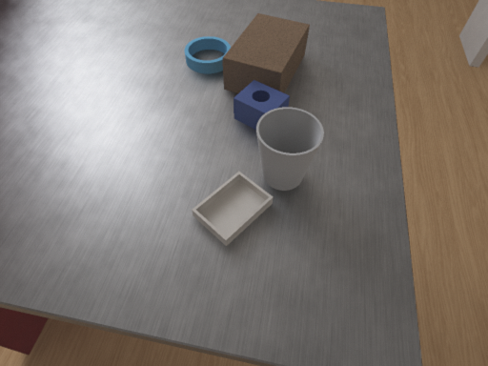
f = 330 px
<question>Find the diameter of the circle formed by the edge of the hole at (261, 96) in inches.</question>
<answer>1.2</answer>
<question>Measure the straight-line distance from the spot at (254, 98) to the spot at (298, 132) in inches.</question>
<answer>4.9</answer>
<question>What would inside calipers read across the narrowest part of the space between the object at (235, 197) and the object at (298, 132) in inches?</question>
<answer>0.7</answer>
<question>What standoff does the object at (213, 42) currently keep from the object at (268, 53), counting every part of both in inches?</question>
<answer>0.9</answer>
